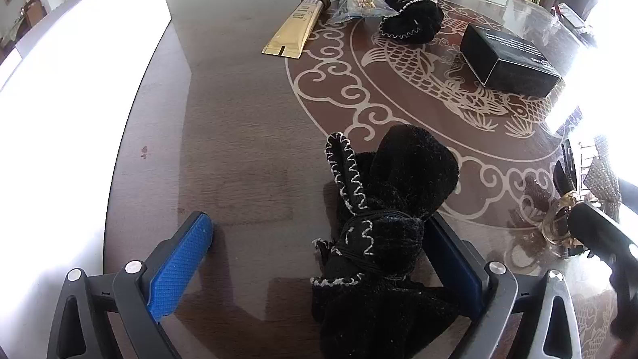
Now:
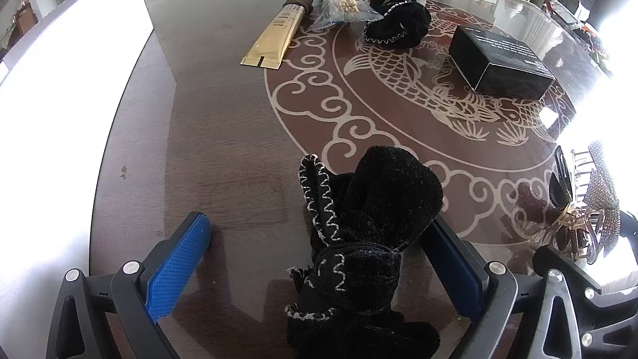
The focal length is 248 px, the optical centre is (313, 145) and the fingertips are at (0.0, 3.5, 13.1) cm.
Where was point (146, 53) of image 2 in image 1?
[165, 42]
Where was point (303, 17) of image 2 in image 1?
[321, 11]
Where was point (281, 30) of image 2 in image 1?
[301, 22]
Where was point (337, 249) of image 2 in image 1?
[364, 217]
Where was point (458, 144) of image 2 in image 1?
[469, 134]
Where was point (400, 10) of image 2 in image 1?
[414, 7]
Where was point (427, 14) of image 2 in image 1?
[439, 12]
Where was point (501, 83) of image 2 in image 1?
[509, 79]
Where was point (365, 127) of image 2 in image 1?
[383, 113]
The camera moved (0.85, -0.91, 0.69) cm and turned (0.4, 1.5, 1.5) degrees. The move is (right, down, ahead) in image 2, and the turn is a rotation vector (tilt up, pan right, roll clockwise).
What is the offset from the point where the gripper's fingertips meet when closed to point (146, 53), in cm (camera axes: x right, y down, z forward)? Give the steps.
Match in image 1: (165, 42)
Lens distortion: too large to triangulate
Estimated depth ≈ 21.4 cm
Right of the camera ≈ -18.4 cm
Down from the camera ≈ -10.0 cm
From the fingertips = (right, down, depth) − fingertips = (-18.4, -10.0, 21.4) − (0.0, 3.5, 13.1) = (-18.4, -13.5, 8.3) cm
Would closing now pinch that exact spot? no
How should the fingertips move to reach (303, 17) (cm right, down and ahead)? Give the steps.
Match in image 1: (321, 11)
Lens distortion: too large to triangulate
Estimated depth ≈ 22.0 cm
Right of the camera ≈ -1.0 cm
Down from the camera ≈ -12.5 cm
From the fingertips = (right, down, depth) − fingertips = (-1.0, -12.5, 22.0) − (0.0, 3.5, 13.1) = (-1.0, -16.0, 8.9) cm
Would closing now pinch that exact spot? no
